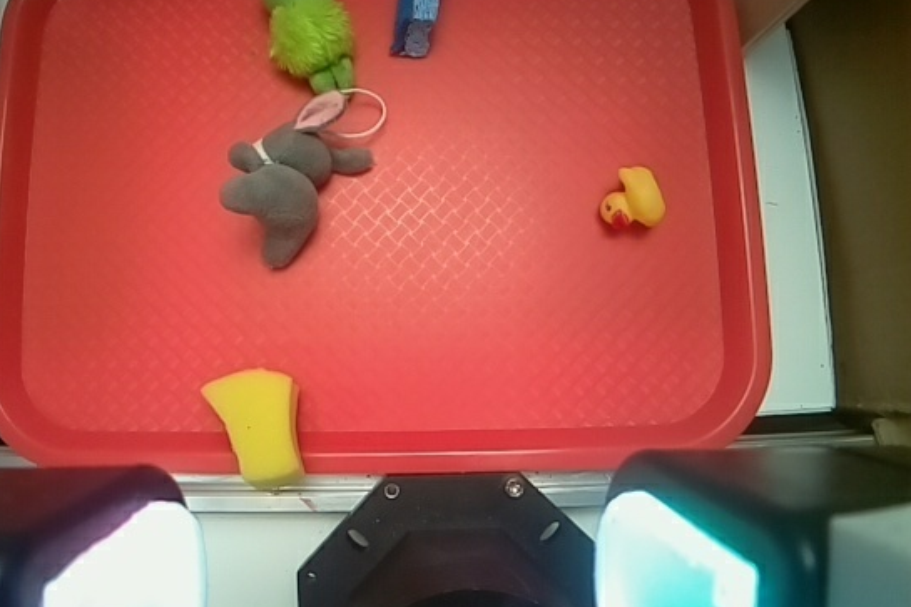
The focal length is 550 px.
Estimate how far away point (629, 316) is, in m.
0.29
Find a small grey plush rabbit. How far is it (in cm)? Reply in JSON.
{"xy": [283, 184], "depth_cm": 25.7}
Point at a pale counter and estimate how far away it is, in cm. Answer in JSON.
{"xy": [798, 196], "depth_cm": 30.0}
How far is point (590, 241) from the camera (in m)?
0.29
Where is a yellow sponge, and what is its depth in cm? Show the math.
Location: (256, 423)
Endpoints: (246, 370), (264, 487)
Span in the image = √((264 - 246)² + (487 - 370)²) = 118 px
True span ≈ 5.6 cm
Depth = focal length × true span / span in the image = 550 × 5.6 / 118 = 26.1 cm
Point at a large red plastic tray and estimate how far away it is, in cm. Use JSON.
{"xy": [672, 114], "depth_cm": 30.0}
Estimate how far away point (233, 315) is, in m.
0.30
